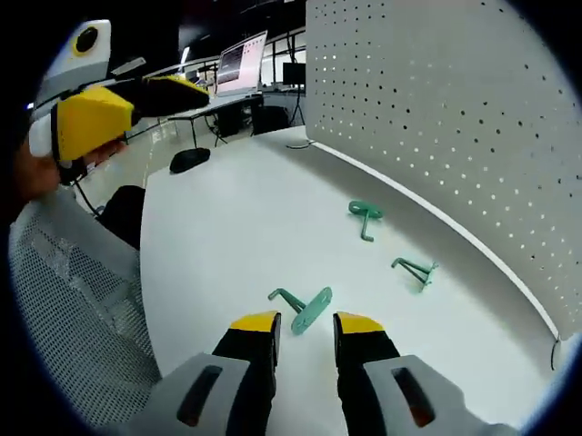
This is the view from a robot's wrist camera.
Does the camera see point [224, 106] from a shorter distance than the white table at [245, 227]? no
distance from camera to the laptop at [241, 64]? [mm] 503mm
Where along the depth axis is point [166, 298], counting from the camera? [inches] 5.6in
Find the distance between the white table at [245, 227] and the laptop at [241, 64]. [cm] 67.3cm
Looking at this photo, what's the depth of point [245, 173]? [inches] 12.6in
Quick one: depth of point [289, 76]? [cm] 207.1cm
